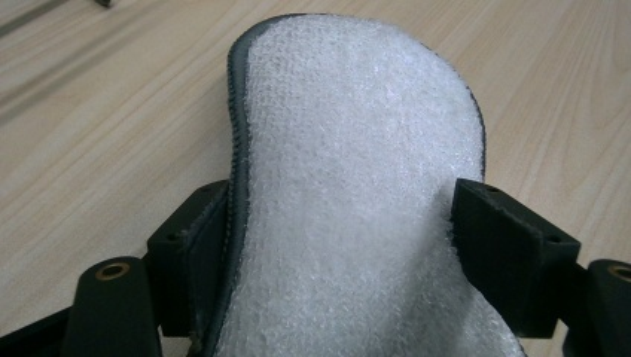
The camera sees the insole at 348,185 at a depth of 94 mm.
The surface at 119,69 sits deeper in the scene than the surface at 42,191, by 22 mm.
Along the camera's viewing axis, the surface at 124,201 is 109 mm out.
The depth of the surface at 532,109 minus the depth of the surface at 584,281 comes out to 85 mm.
The scene depth at the surface at 317,277 is 82 mm.
Along the camera's viewing axis, the surface at 603,158 is 140 mm out.
